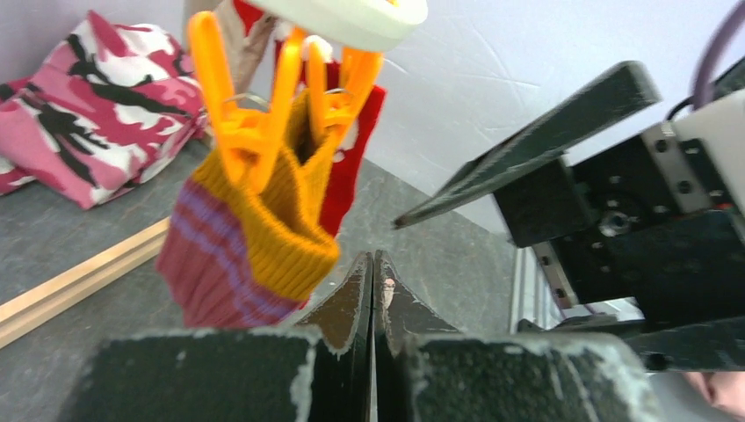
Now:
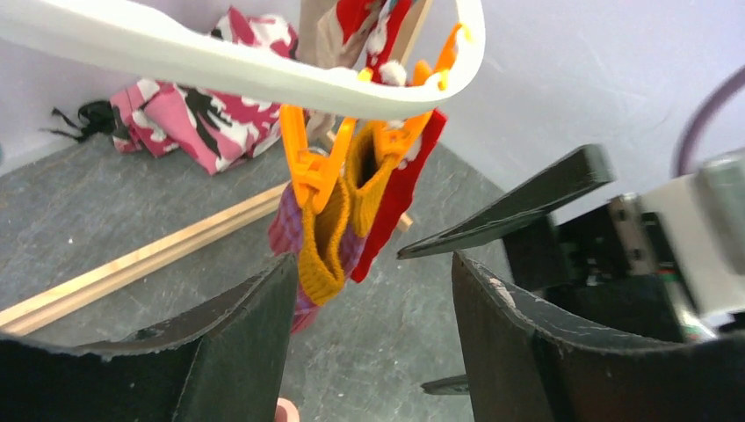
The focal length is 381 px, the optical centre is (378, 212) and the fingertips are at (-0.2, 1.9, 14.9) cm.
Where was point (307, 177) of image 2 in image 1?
[241, 136]
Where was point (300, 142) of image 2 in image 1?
[223, 92]
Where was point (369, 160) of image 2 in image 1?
[303, 142]
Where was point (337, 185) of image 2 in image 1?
[281, 152]
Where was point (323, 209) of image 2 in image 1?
[267, 186]
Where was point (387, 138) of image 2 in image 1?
[328, 105]
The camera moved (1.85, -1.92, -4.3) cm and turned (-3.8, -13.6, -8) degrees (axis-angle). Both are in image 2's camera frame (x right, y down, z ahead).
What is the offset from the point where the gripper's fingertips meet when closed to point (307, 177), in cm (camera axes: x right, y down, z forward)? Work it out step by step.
Same point in image 1: (241, 136)
Lens distortion: small
Corrected for the turn = (241, 136) rotated by (3.8, 13.6, 8) degrees = (348, 102)
Parallax in y = 102 - 177 = -75 px
Pixels from centre = 102 - 212 = -110 px
Depth = (focal length * move down - pixels from centre * move ahead) / parallax = (381 * (-1.92) - (-110) * (-4.3)) / (-75) = (-731.52 - 473) / (-75) = -1204.52 / (-75) = 16.1 cm
Right of the camera = (x - centre x) * depth / focal length = (307 - 378) * 16.1 / 381 = -3.0 cm
Down from the camera = (y - centre y) * depth / focal length = (177 - 212) * 16.1 / 381 = -1.5 cm
Offset = (right, down, depth) - fingertips = (-3.0, -1.5, 16.1) - (-0.2, 1.9, 14.9) = (-2.8, -3.4, 1.2) cm
Between the fingers? no
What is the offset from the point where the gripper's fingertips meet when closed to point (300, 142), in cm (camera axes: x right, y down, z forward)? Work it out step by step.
Same point in image 1: (223, 92)
Lens distortion: small
Corrected for the turn = (223, 92) rotated by (3.8, 13.6, 8) degrees = (337, 58)
Parallax in y = 58 - 142 = -84 px
Pixels from centre = 58 - 212 = -154 px
Depth = (focal length * move down - pixels from centre * move ahead) / parallax = (381 * (-1.92) - (-154) * (-4.3)) / (-84) = (-731.52 - 662.2) / (-84) = -1393.72 / (-84) = 16.6 cm
Right of the camera = (x - centre x) * depth / focal length = (300 - 378) * 16.6 / 381 = -3.4 cm
Down from the camera = (y - centre y) * depth / focal length = (142 - 212) * 16.6 / 381 = -3.0 cm
Offset = (right, down, depth) - fingertips = (-3.4, -3.0, 16.6) - (-0.2, 1.9, 14.9) = (-3.2, -4.9, 1.7) cm
Between the fingers? no
